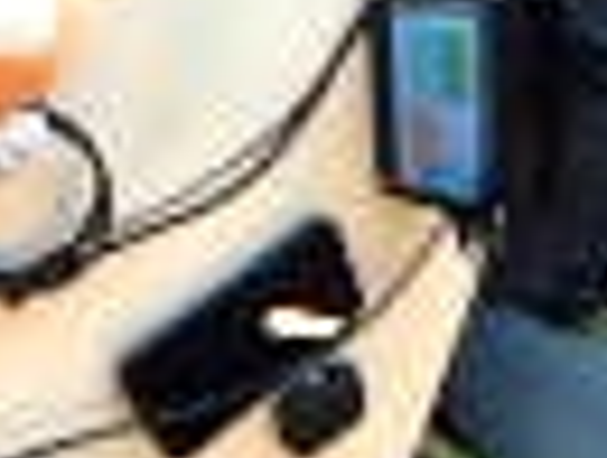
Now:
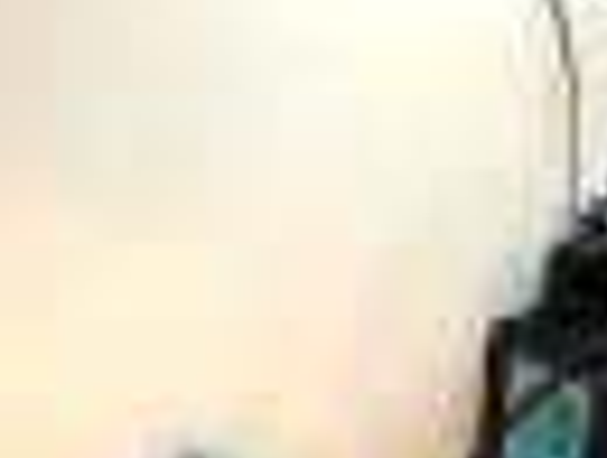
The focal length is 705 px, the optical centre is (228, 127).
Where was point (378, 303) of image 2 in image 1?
out of view
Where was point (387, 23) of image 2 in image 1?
out of view
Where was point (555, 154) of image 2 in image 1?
out of view
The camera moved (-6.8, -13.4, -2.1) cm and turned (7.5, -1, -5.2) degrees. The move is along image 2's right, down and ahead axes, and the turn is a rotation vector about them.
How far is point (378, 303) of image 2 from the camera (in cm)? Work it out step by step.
Same point in image 1: out of view, so can't triangulate
Depth ≈ 34.6 cm
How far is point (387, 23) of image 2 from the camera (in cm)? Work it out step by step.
Same point in image 1: out of view, so can't triangulate
Depth ≈ 34.4 cm
